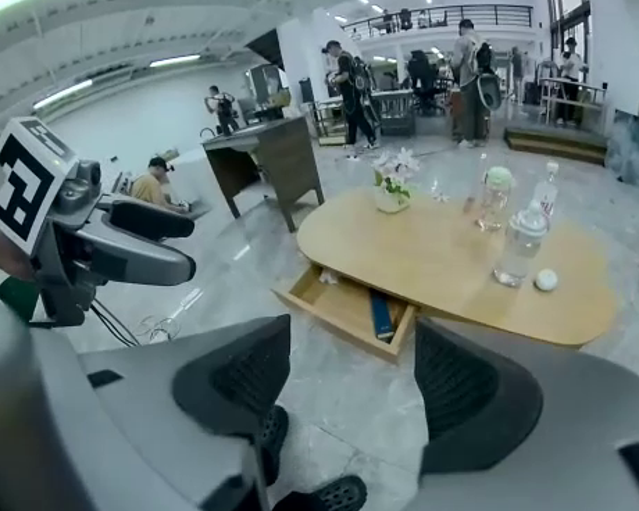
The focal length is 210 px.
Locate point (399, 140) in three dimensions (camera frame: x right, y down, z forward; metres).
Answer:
(1.224, -1.775, 2.780)

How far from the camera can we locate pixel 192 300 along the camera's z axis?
128.8cm

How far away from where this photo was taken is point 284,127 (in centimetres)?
119.5

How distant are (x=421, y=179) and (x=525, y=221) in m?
1.682

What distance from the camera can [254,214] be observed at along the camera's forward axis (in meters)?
1.953

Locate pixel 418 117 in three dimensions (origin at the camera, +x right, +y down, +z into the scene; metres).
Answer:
(1.623, -2.282, 2.744)

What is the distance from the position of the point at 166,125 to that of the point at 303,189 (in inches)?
200.50

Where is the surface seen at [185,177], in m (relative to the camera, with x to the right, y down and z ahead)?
(-1.746, -0.928, 2.383)

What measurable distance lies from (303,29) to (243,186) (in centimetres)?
353.7

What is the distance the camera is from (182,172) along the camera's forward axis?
7.737 ft

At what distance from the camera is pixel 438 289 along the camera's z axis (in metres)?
0.438

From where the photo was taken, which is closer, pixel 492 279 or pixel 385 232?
pixel 492 279

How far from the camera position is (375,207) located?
0.745m

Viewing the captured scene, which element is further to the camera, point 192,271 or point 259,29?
point 259,29

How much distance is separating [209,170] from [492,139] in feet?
12.799

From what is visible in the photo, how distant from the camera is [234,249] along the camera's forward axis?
1606 millimetres

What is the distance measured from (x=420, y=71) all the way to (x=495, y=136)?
171.5 centimetres

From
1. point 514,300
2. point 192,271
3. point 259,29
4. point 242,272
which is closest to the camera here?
point 192,271

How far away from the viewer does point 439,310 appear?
41.0 centimetres

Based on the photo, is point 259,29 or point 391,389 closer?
point 391,389

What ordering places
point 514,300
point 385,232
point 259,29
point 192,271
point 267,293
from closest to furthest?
point 192,271
point 514,300
point 385,232
point 267,293
point 259,29

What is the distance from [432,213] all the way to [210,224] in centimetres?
205.7

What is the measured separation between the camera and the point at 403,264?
0.519m
